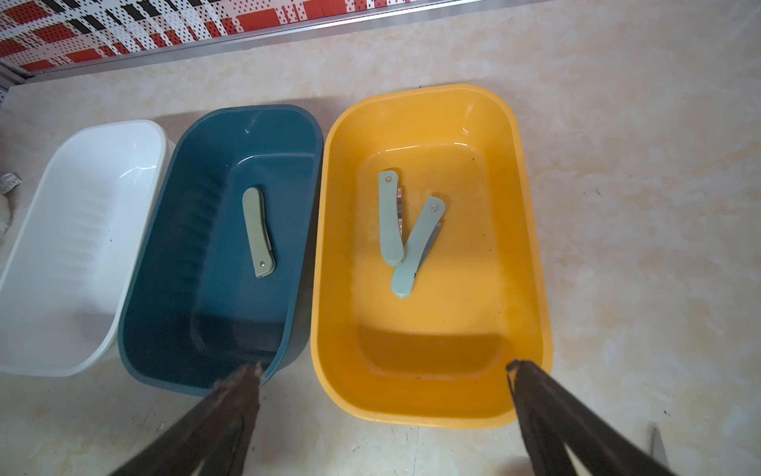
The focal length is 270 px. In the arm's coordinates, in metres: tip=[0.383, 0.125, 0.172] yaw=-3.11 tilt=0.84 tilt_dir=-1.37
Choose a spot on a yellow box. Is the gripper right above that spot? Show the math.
Yellow box: pixel (410, 359)
Where the gripper would land: (415, 360)
Offset right in the picture ≈ -0.004 m
Offset up in the picture ≈ 0.001 m
Picture right, in the arm's axes = (cos(yaw), sin(yaw)) = (cos(-3.11), sin(-3.11)) = (-1.000, -0.032)
Picture up, in the arm's axes = (-sin(yaw), cos(yaw)) = (0.032, -1.000)
Move = offset right × picture right + offset up × picture up = -0.004 × (-1.000, -0.032) + 0.001 × (0.032, -1.000) = (0.004, -0.001) m
Target = tip + move = (0.383, 0.125) + (0.004, -0.001) = (0.387, 0.124) m
Distance to move = √(0.004² + (-0.001)²) = 0.004 m
Lined up (within 0.02 m)? 0.004 < 0.02, so yes
